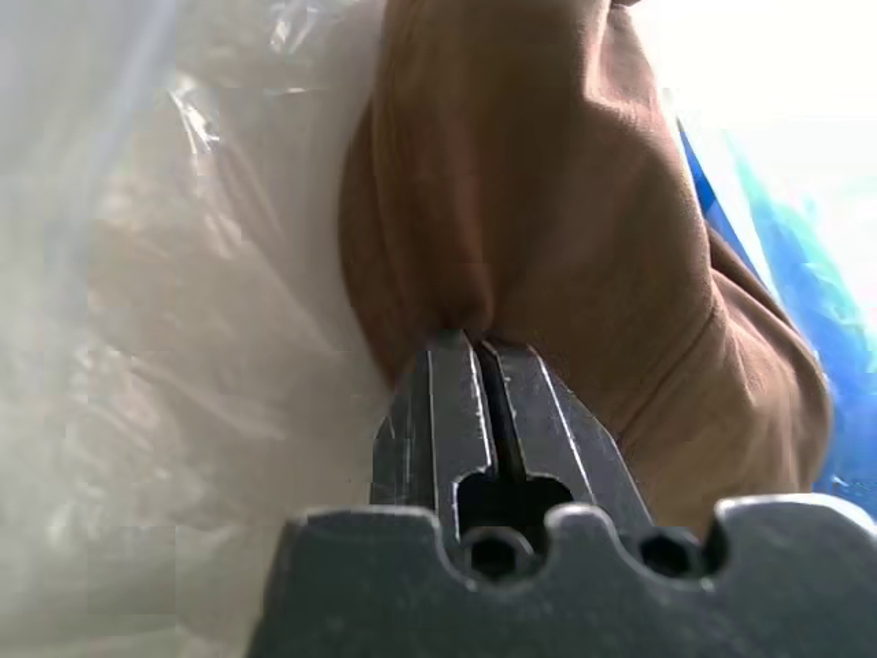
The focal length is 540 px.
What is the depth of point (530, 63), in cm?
9.2
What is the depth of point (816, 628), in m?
0.041
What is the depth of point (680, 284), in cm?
10.2
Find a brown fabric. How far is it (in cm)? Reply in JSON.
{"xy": [518, 206], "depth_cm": 9.7}
